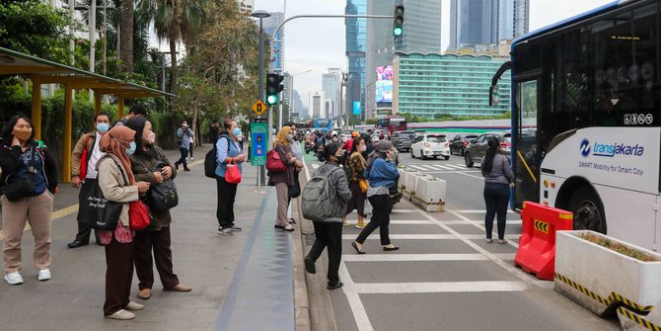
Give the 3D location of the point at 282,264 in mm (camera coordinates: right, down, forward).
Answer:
(-606, 1249, 7508)

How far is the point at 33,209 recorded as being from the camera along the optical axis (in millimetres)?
6262

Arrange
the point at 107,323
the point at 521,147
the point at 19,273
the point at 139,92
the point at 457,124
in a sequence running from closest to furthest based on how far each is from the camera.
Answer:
the point at 107,323
the point at 19,273
the point at 521,147
the point at 139,92
the point at 457,124

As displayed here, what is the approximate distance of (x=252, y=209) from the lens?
41.0ft

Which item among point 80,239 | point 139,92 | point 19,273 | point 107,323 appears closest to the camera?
point 107,323

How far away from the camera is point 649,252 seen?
18.7 ft

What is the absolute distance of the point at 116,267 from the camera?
201 inches

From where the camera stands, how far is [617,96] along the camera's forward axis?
295 inches

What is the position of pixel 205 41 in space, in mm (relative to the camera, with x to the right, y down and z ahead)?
(-7977, -7945, 37906)

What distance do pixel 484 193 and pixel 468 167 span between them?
18.3m

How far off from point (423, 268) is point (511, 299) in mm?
1622

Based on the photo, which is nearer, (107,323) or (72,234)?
(107,323)

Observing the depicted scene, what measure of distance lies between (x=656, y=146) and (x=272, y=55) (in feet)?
110

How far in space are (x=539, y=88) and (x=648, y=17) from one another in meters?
2.56

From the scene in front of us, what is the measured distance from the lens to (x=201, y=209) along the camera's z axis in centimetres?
1224

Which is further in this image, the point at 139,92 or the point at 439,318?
the point at 139,92

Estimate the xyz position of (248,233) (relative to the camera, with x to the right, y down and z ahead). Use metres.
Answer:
(-1.34, 1.11, 9.66)

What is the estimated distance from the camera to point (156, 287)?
6.30 metres

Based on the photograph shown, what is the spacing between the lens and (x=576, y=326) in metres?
5.61

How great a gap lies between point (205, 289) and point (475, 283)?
126 inches

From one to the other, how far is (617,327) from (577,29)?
4.58 meters

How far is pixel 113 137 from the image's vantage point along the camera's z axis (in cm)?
504

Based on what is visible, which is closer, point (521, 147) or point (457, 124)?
point (521, 147)
